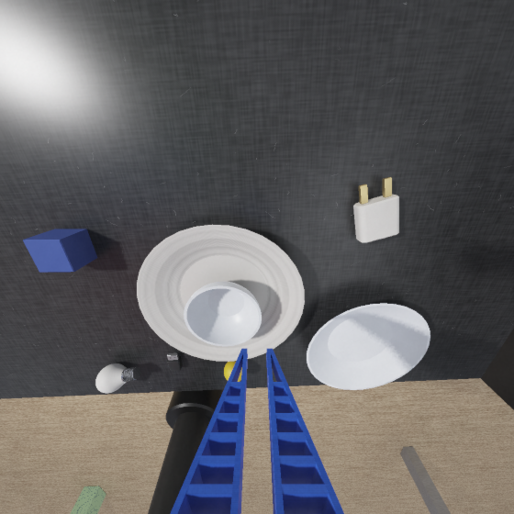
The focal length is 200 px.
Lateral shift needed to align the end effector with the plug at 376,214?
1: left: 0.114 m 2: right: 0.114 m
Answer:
2
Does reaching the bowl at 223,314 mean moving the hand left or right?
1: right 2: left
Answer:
2
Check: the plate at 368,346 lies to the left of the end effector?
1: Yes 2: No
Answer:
2
